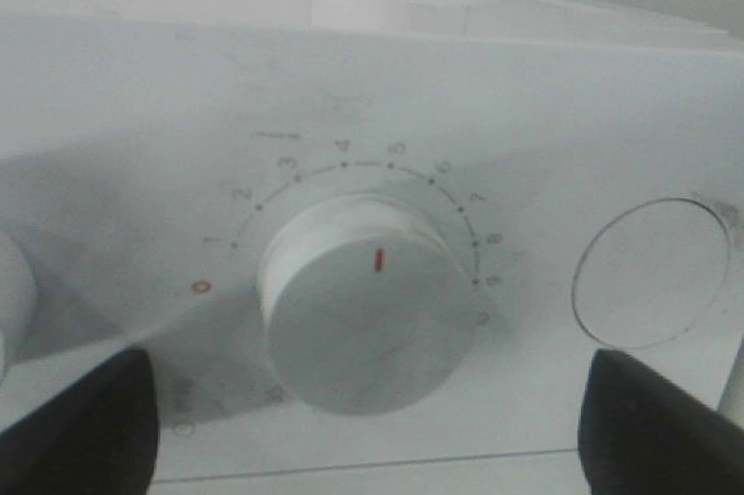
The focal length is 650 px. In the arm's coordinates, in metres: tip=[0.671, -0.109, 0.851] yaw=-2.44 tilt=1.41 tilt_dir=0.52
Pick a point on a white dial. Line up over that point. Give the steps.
White dial: at (362, 319)
Where the gripper would land: (365, 398)
Offset right in the image ≈ 0.009 m
Offset up in the image ≈ 0.019 m
Image right, in the arm's axes = (cos(yaw), sin(yaw)) = (cos(-2.44), sin(-2.44)) = (-0.764, -0.645)
Image up, in the arm's axes = (-sin(yaw), cos(yaw)) = (0.645, -0.764)
Move = offset right × image right + offset up × image up = 0.009 × (-0.764, -0.645) + 0.019 × (0.645, -0.764) = (0.005, -0.020) m
Goal = tip + move = (0.671, -0.109) + (0.005, -0.020) = (0.676, -0.129) m
Length of the move = √(0.005² + (-0.020)²) = 0.021 m
Lined up to begin with (within 0.02 m)? 0.021 ≥ 0.02, so no
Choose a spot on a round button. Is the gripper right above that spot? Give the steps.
Round button: at (653, 273)
Where the gripper would land: (365, 398)
Offset right in the image ≈ -0.009 m (measured parallel to the ground, though from here the point appears right of the landing spot)
Offset up in the image ≈ 0.019 m
Image right, in the arm's axes = (cos(yaw), sin(yaw)) = (cos(-2.44), sin(-2.44)) = (-0.764, -0.645)
Image up, in the arm's axes = (-sin(yaw), cos(yaw)) = (0.645, -0.764)
Move = offset right × image right + offset up × image up = -0.009 × (-0.764, -0.645) + 0.019 × (0.645, -0.764) = (0.019, -0.009) m
Goal = tip + move = (0.671, -0.109) + (0.019, -0.009) = (0.690, -0.118) m
Length of the move = √(0.019² + (-0.009)²) = 0.021 m
Lined up (within 0.02 m)? 0.021 ≥ 0.02, so no
